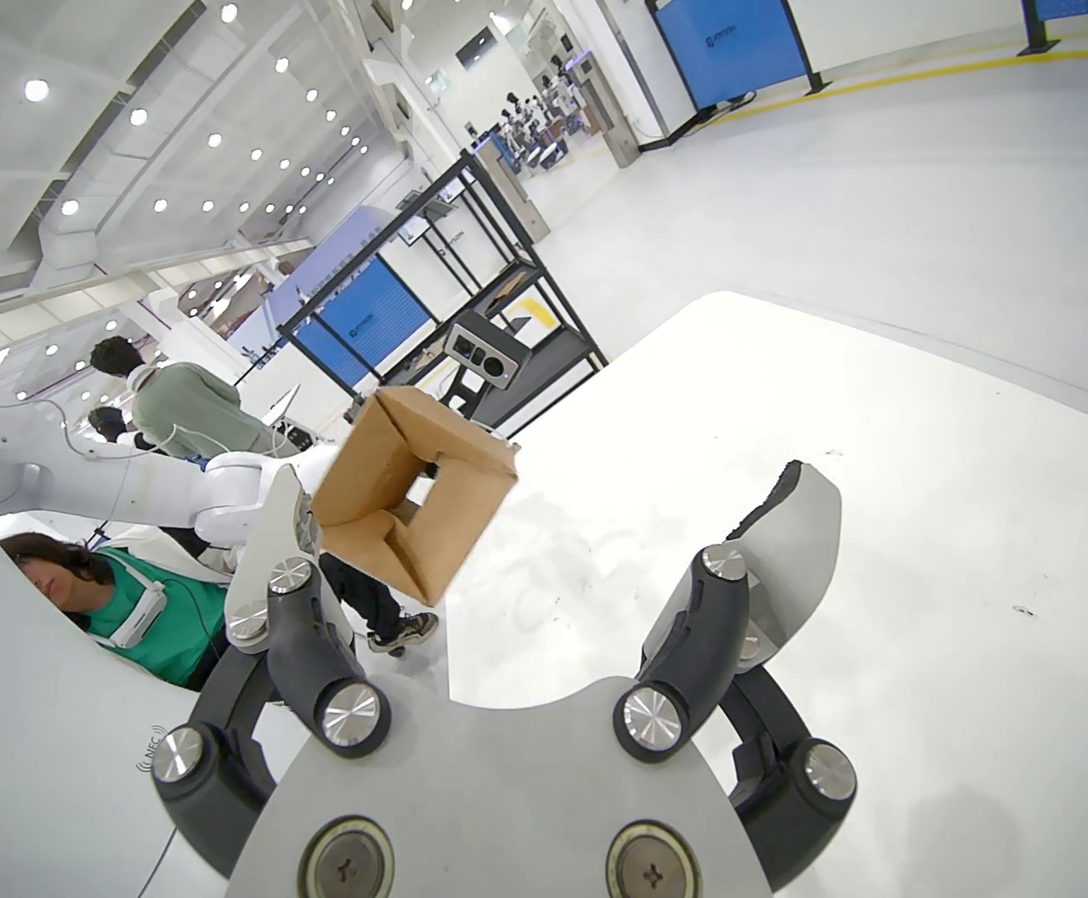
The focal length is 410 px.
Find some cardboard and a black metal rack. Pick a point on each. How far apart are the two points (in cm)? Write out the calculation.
Cardboard: pixel (413, 547), depth ≈ 20.4 cm
Black metal rack: pixel (568, 344), depth ≈ 160.9 cm
Offset in the image plane ≈ 54.2 cm
Depth offset = 160.9 − 20.4 = 140.5 cm
Distance = √(offset in the image plane² + depth offset²) = √(54.2² + 140.5²) = 150.6 cm
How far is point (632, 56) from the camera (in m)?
3.299
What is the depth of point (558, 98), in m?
4.526
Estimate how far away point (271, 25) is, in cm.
347.7
